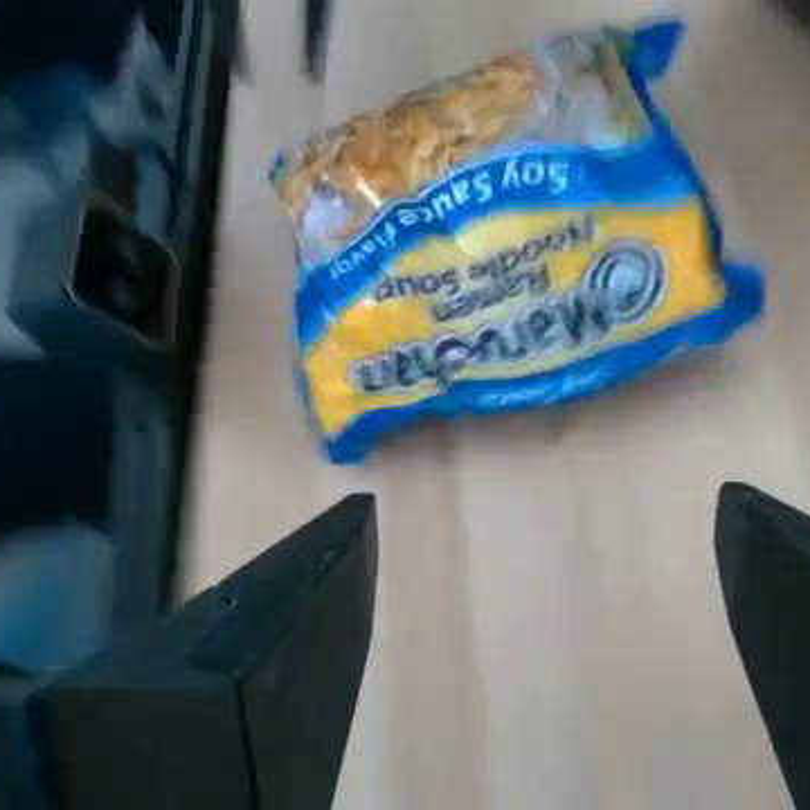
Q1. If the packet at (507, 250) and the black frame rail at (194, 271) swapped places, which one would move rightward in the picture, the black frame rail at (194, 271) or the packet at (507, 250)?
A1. the black frame rail

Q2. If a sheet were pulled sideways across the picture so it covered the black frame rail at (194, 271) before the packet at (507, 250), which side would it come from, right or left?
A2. left

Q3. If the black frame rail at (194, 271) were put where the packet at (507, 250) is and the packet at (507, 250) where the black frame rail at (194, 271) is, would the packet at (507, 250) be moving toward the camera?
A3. no

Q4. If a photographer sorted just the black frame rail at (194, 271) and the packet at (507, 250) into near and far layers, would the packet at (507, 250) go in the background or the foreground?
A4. the foreground

